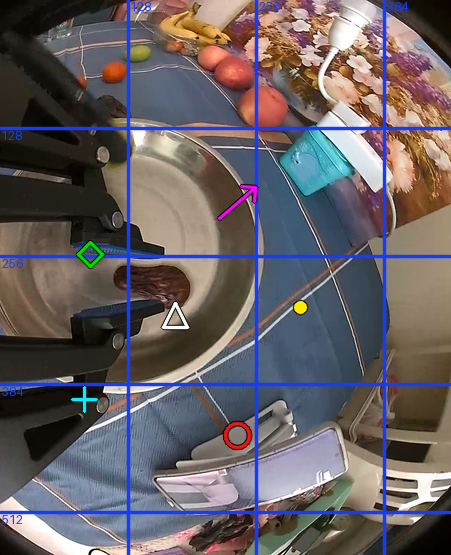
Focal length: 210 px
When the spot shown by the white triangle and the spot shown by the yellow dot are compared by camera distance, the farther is the spot shown by the yellow dot.
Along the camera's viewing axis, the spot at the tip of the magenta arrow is 8.9 inches out.
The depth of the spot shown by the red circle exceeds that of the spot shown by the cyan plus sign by 4.1 inches.
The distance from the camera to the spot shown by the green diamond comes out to 6.0 inches.
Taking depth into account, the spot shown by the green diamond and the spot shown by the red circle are 8.2 inches apart.
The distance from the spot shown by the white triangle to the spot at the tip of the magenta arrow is 6.5 inches.
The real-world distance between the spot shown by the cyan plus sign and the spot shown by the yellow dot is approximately 8.6 inches.
